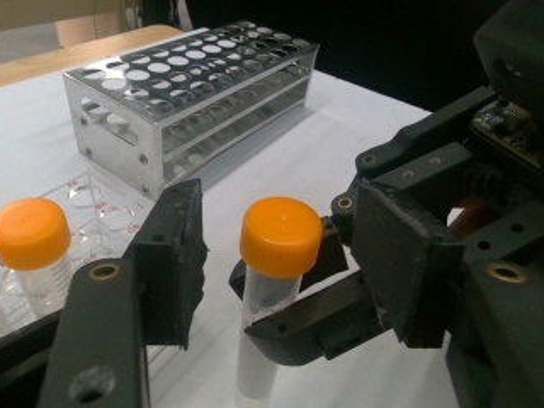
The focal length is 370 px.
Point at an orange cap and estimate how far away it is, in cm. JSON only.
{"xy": [279, 243], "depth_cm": 9.0}
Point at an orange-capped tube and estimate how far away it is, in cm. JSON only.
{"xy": [29, 233], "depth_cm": 10.6}
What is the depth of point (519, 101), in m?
0.106
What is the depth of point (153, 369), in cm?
20.1
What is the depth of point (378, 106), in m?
0.466
